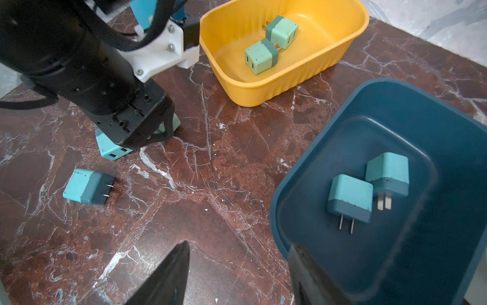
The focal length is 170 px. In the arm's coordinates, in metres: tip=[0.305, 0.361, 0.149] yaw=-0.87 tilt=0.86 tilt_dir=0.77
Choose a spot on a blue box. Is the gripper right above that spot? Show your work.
Blue box: at (435, 118)
Spot straight below the gripper: (246, 239)
Error right in the image ≈ 0.234 m
Error up in the image ≈ 0.128 m
Image right, in the arm's axes = (cos(yaw), sin(yaw)) = (cos(-0.87), sin(-0.87)) = (0.645, -0.764)
Image up, in the arm's axes = (-sin(yaw), cos(yaw)) = (0.764, 0.645)
Move = error right × image right + error up × image up = 0.234 × (0.645, -0.764) + 0.128 × (0.764, 0.645) = (0.249, -0.096) m
Goal = tip + move = (0.305, 0.361) + (0.249, -0.096) = (0.554, 0.265) m
Distance to move = √(0.249² + (-0.096)²) = 0.267 m
Lined up (within 0.02 m)? 0.267 ≥ 0.02, so no
